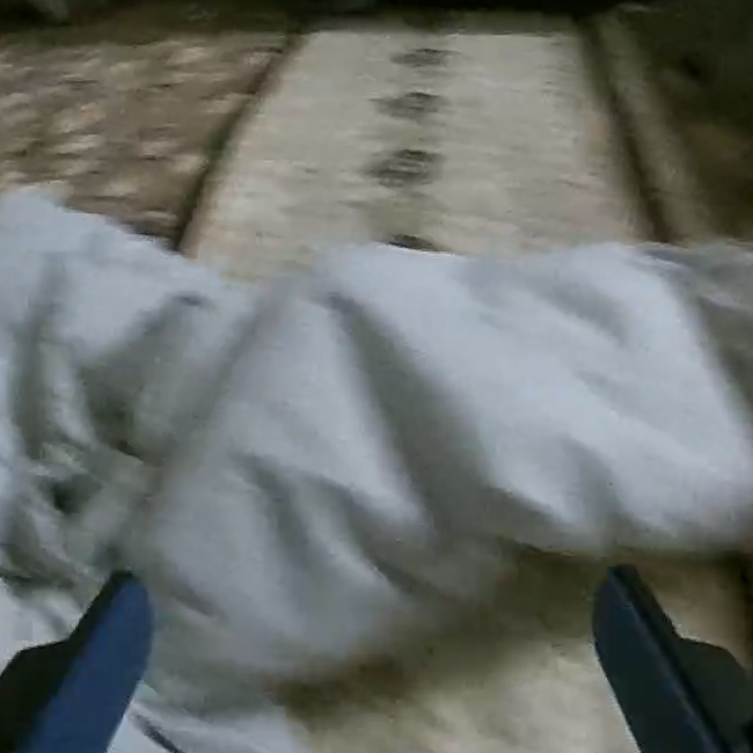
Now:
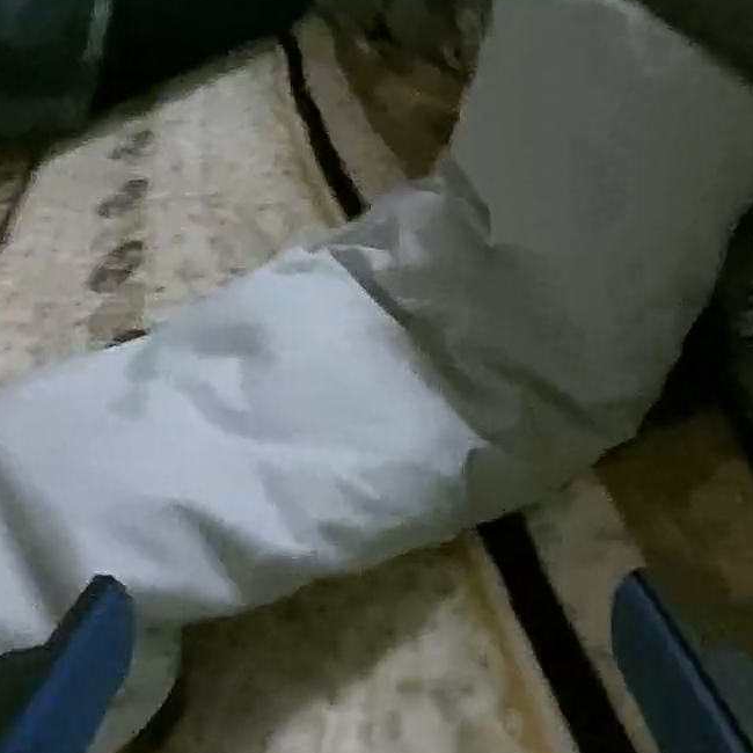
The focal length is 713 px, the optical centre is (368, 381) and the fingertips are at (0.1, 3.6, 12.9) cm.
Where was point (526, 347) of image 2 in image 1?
out of view
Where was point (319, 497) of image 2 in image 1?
[666, 483]
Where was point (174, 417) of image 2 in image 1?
[540, 355]
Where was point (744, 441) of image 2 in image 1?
out of view
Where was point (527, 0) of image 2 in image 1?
out of view
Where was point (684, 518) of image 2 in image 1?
out of view
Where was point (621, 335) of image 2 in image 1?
out of view
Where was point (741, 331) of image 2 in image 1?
out of view
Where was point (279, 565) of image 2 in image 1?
[626, 524]
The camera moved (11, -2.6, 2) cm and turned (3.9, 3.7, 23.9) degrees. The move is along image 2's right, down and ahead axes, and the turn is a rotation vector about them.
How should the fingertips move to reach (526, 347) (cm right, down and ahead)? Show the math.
Match in image 1: out of view, so can't triangulate
Depth ~ 24.2 cm
Right of the camera = (x - centre x) * depth / focal length = (526 - 368) * 24.2 / 713 = 5.4 cm
Down from the camera = (y - centre y) * depth / focal length = (347 - 381) * 24.2 / 713 = -1.2 cm
Offset = (right, down, depth) - fingertips = (5.4, -1.2, 24.2) - (0.1, 3.6, 12.9) = (5.3, -4.8, 11.3) cm
Between the fingers? no
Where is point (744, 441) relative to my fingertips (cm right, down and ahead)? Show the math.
Match in image 1: out of view, so can't triangulate
Depth ~ 21.5 cm
Right of the camera ~ 12.6 cm
Down from the camera ~ 2.0 cm
Offset = (right, down, depth) - fingertips = (12.6, 2.0, 21.5) - (0.1, 3.6, 12.9) = (12.5, -1.6, 8.6) cm
Between the fingers? no
